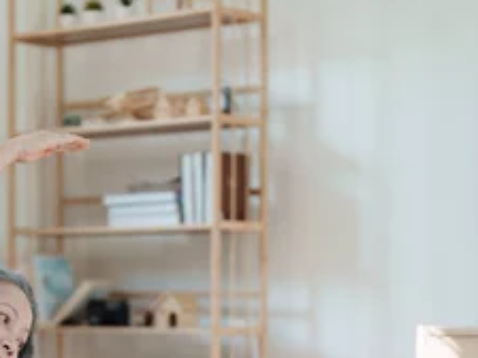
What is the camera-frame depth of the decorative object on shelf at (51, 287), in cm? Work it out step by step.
Edges: (49, 254), (51, 320)
True size parallel to the image plane ≈ 21.2 cm
Size in pixels = √((51 − 49)² + (320 − 254)²) = 66 px
Focal length ≈ 1630 px
Distance from the camera = focal length × true size / size in pixels = 1630 × 21.2 / 66 = 523.6 cm
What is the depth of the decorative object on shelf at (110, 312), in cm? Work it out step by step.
Edges: (84, 310), (130, 310)
True size parallel to the image plane ≈ 14.7 cm
Size in pixels = 130 − 84 = 46 px
Distance from the camera = focal length × true size / size in pixels = 1630 × 14.7 / 46 = 520.9 cm
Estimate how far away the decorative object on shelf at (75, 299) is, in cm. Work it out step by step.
Edges: (49, 320), (106, 282)
True size parallel to the image plane ≈ 22.2 cm
Size in pixels = √((106 − 49)² + (320 − 282)²) = 69 px
Distance from the camera = focal length × true size / size in pixels = 1630 × 22.2 / 69 = 524.4 cm
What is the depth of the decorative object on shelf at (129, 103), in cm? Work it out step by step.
Edges: (104, 102), (159, 102)
True size parallel to the image plane ≈ 16.9 cm
Size in pixels = 159 − 104 = 55 px
Distance from the camera = focal length × true size / size in pixels = 1630 × 16.9 / 55 = 500.9 cm
